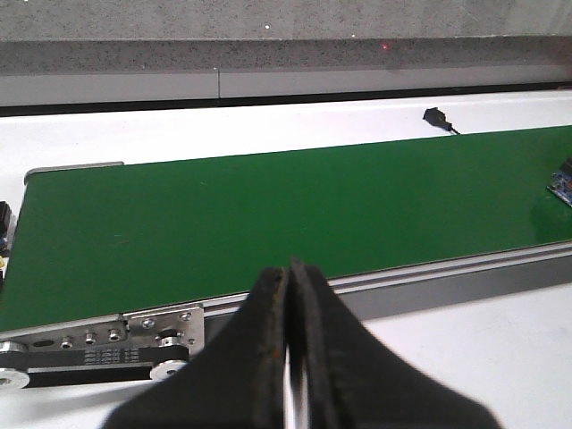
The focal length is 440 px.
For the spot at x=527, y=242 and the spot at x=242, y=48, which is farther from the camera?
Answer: the spot at x=242, y=48
